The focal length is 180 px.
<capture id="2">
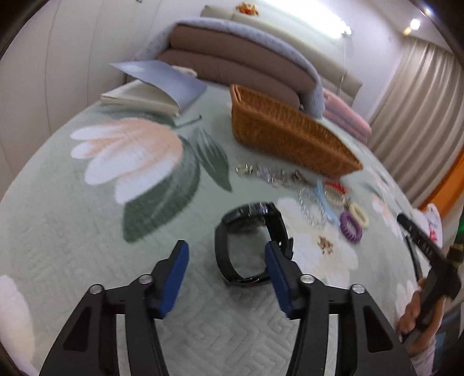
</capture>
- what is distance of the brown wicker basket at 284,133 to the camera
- about 23.2 cm
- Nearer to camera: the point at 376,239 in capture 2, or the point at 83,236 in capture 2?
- the point at 83,236 in capture 2
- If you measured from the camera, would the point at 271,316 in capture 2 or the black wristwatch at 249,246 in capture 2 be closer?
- the point at 271,316 in capture 2
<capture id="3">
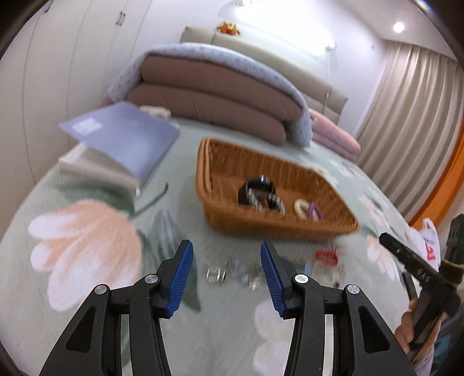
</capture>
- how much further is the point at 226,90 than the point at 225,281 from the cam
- about 34.8 cm
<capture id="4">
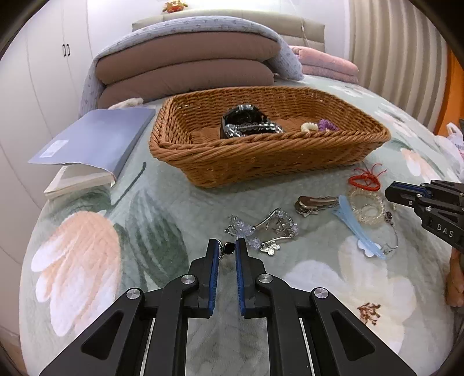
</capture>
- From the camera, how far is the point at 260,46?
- about 44.3 cm
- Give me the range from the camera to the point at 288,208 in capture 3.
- about 31.6 cm
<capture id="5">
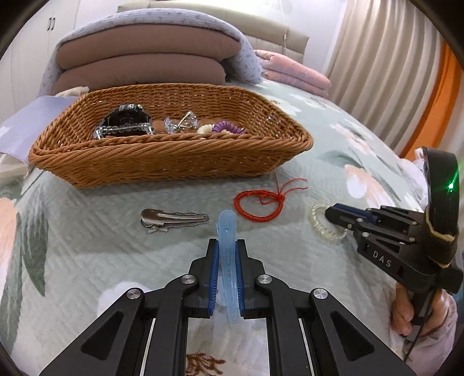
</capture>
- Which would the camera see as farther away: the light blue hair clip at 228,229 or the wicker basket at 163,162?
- the wicker basket
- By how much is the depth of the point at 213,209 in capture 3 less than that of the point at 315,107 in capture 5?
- 48.8 cm
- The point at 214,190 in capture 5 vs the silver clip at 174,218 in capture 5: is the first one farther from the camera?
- yes
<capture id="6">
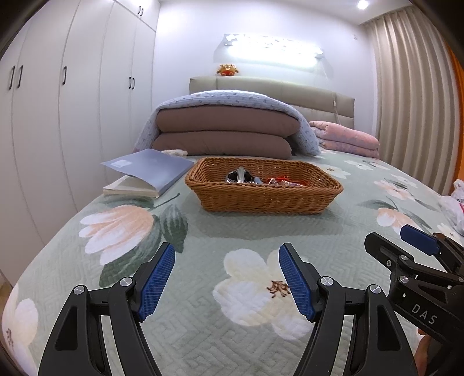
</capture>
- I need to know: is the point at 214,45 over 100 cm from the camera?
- yes
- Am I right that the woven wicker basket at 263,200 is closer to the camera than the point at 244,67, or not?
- yes
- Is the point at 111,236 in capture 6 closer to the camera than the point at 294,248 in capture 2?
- no
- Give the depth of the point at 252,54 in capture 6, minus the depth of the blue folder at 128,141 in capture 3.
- 126.5 cm
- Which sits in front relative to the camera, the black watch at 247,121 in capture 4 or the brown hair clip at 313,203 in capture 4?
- the brown hair clip
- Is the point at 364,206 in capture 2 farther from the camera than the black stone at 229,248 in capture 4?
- yes
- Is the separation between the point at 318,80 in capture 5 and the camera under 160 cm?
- yes
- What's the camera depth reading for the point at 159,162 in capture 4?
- about 22.2 cm
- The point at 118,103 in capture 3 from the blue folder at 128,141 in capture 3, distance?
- about 17.7 cm
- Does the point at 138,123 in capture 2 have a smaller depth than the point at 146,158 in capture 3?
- yes
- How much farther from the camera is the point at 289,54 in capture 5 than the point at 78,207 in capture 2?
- 120.8 cm
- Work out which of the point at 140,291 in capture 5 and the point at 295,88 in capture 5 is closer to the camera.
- the point at 140,291 in capture 5
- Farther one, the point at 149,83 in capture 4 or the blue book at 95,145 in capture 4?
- the point at 149,83 in capture 4
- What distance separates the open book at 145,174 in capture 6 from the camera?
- about 39.1 cm
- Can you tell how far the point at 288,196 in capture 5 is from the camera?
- about 19.6 cm
